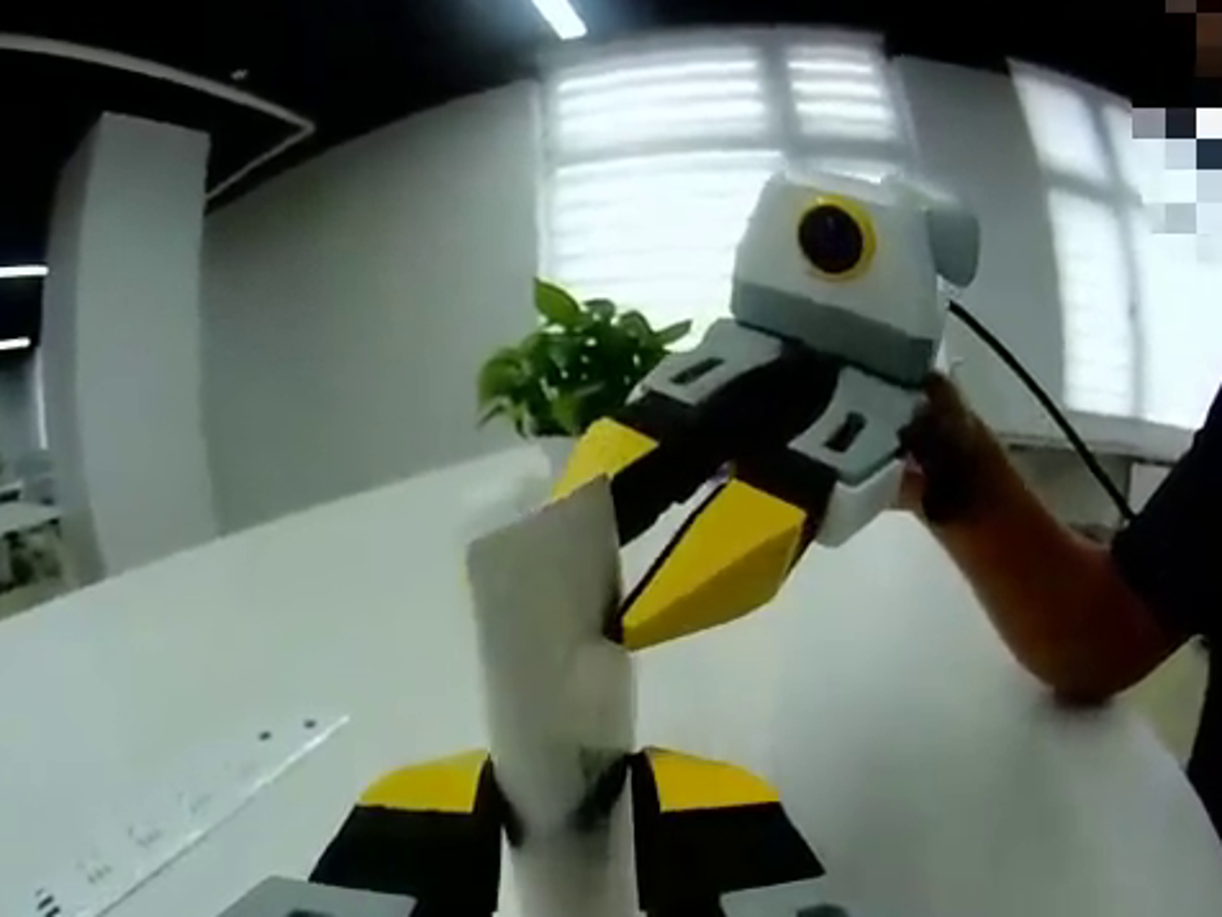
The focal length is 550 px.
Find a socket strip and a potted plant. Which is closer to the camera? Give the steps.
Socket strip: pixel (227, 774), depth ≈ 26.9 cm
Potted plant: pixel (568, 376), depth ≈ 84.8 cm
Comparison: 26.9 < 84.8
Closer to the camera: socket strip
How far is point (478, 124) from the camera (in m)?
2.290
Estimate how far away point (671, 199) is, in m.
2.124
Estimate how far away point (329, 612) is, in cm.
53.5
